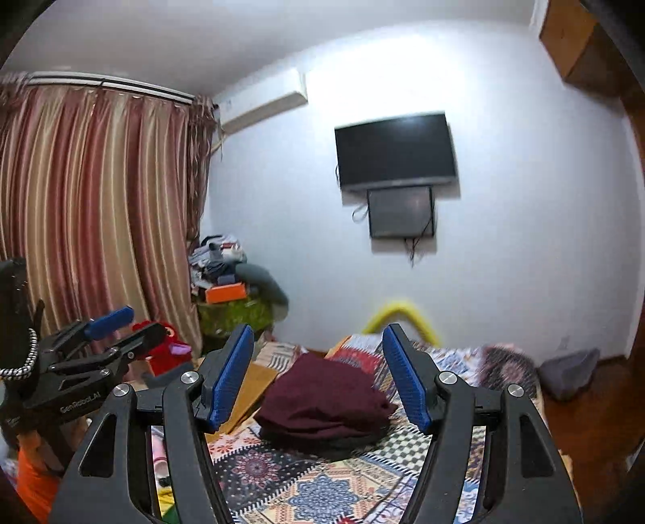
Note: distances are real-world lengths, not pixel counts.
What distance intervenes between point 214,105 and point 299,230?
1622 millimetres

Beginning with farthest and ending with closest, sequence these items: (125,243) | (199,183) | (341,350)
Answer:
(199,183) → (125,243) → (341,350)

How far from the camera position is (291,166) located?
1.752m

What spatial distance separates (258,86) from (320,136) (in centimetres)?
75.0

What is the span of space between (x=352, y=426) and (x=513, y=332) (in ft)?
4.736

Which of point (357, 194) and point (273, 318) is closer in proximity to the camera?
point (357, 194)

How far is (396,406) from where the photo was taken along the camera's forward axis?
453 millimetres

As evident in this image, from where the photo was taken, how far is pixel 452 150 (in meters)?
1.180

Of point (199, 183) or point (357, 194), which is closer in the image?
point (357, 194)

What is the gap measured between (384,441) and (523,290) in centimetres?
136.7

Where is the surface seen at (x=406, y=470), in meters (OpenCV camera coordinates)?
(0.180, 0.397, 0.339)

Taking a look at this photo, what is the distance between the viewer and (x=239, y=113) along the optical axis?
5.682ft

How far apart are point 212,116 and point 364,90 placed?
1.451 meters

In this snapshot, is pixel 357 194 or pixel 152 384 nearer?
pixel 152 384

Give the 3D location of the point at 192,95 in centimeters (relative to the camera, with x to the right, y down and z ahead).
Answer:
(-116.6, -165.0, 174.8)

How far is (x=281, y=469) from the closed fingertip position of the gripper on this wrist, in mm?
454

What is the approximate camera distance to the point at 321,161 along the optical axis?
1.637 m

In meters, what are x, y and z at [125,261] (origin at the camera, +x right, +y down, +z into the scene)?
(-1.294, -0.042, 1.354)

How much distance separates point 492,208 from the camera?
1.172 meters

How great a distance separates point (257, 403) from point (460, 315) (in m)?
1.283

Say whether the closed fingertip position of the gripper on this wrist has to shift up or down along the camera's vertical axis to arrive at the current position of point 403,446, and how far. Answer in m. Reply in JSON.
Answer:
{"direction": "down", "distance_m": 0.341}

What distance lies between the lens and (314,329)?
1868mm

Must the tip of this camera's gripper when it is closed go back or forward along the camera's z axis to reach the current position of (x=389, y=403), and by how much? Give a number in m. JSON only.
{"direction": "forward", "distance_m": 0.310}

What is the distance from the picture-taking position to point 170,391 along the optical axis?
69mm

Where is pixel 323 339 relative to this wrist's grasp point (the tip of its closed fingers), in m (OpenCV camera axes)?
(0.073, 0.517, 1.717)

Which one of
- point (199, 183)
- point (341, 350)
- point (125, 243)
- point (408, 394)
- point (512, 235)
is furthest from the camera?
point (199, 183)

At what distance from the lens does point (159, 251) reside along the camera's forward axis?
1583 millimetres
